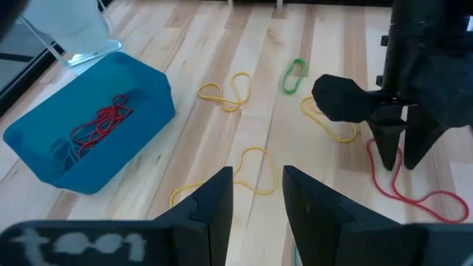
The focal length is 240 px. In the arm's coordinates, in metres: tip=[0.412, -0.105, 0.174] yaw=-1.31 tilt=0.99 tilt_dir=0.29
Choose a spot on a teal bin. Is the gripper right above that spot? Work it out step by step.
Teal bin: at (37, 136)
Where the gripper would land: (257, 253)
Error right in the image ≈ -0.293 m
Error up in the image ≈ 0.142 m
Image right, in the arm's axes = (cos(yaw), sin(yaw)) = (cos(-1.31), sin(-1.31)) = (0.258, -0.966)
Image up, in the arm's axes = (-sin(yaw), cos(yaw)) = (0.966, 0.258)
Move = error right * image right + error up * image up = -0.293 * (0.258, -0.966) + 0.142 * (0.966, 0.258) = (0.062, 0.320) m
New position = tip + move = (0.412, -0.105) + (0.062, 0.320) = (0.474, 0.215) m
Length of the move = sqrt(0.062^2 + 0.320^2) = 0.326 m
Lined up (within 0.02 m)? 0.326 >= 0.02, so no
